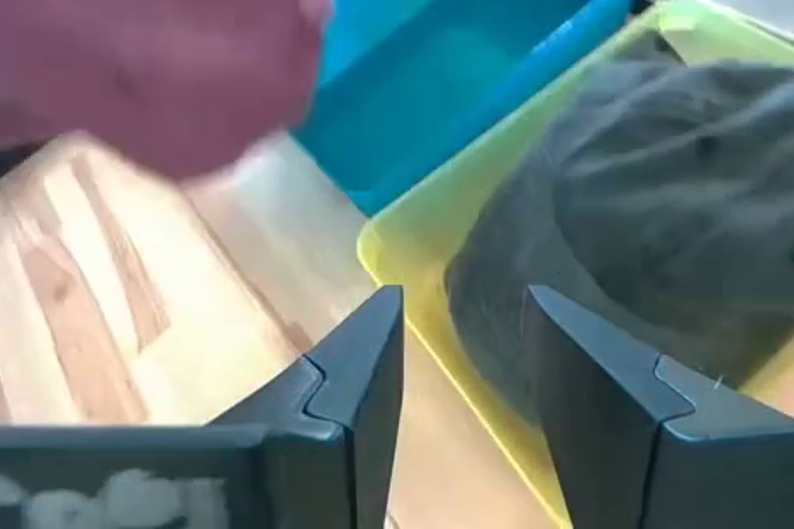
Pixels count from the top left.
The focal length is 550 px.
Forward distance along the tool axis, fingertips to the yellow bin at (411, 263) in millimetres? Answer in JSON.
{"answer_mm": 207}

Relative to the gripper, how far over to the left or right is the yellow bin at (411, 263) in millimetres? Answer in JSON. Use signs: + is right.
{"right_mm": -18}

